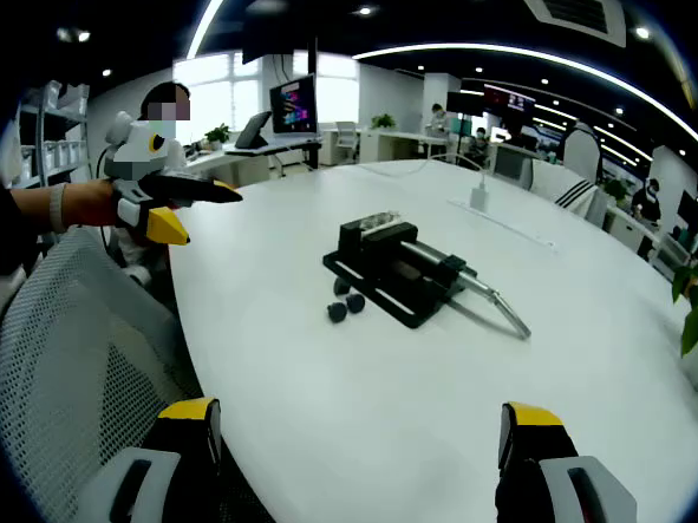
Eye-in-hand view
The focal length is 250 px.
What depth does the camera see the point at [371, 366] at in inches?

7.4

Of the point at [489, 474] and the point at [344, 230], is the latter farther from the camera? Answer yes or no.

Yes.

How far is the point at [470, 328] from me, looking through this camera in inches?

8.7

